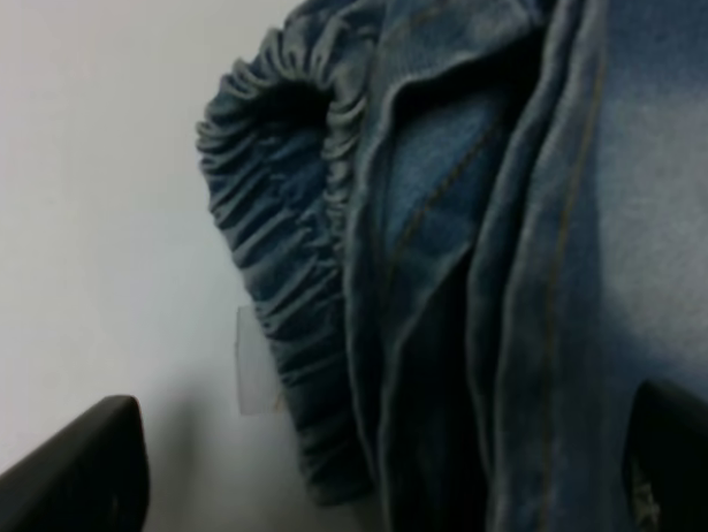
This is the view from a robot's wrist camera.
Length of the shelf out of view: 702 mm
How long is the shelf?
702 mm
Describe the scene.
A folded or bunched blue denim garment with gathered, elasticated edging and visible stitching lies on a pale, plain surface. A small, faint rectangular patch shows on the surface beside it. Dark gripper fingers intrude at the lower left and lower right.
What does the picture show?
A blue denim garment with a gathered edge lies on a pale surface, with dark gripper fingers at the lower corners.
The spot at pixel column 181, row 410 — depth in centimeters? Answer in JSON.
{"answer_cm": 16.8}
